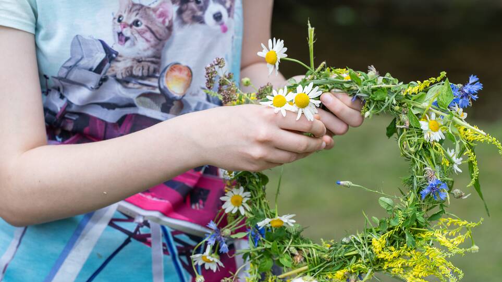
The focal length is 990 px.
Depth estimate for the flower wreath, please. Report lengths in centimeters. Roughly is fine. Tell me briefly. Estimated at 99 cm.
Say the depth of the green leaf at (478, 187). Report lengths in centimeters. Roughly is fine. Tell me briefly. I'd say 100 cm.
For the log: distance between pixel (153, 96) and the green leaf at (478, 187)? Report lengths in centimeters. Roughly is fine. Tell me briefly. My estimate is 37 cm.
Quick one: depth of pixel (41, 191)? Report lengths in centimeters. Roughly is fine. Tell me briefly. It's 99 cm away.
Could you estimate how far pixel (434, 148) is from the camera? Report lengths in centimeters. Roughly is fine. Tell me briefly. It's 101 cm away.
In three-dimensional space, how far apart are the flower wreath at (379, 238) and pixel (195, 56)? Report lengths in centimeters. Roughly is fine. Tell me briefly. 30 cm or so.
